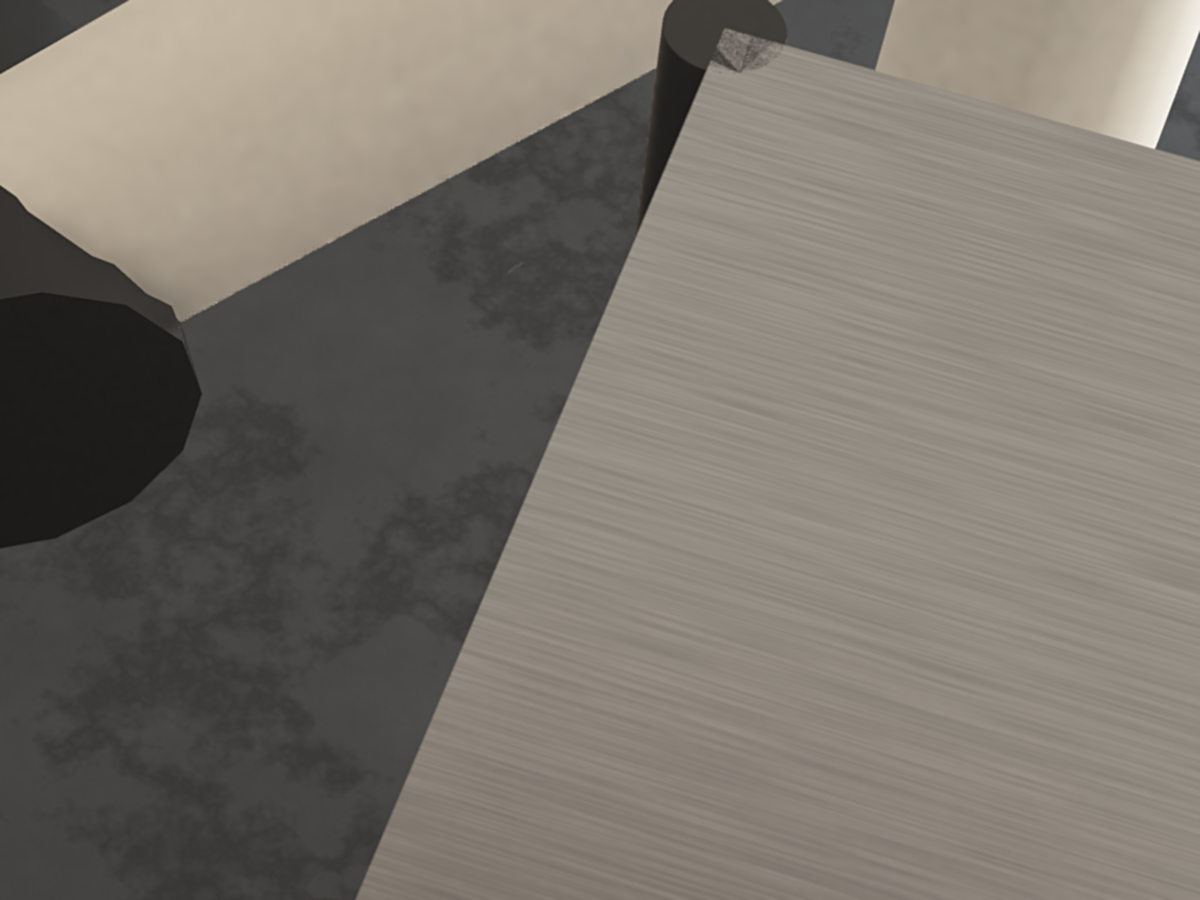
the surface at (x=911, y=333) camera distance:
501 mm
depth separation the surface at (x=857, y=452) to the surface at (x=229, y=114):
305 mm
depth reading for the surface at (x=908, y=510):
481 mm
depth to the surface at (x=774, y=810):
449 mm
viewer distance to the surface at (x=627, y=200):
1518 mm
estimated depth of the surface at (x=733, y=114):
525 mm
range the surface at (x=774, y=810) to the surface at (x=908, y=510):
53 mm
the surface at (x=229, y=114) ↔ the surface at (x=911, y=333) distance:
323 mm
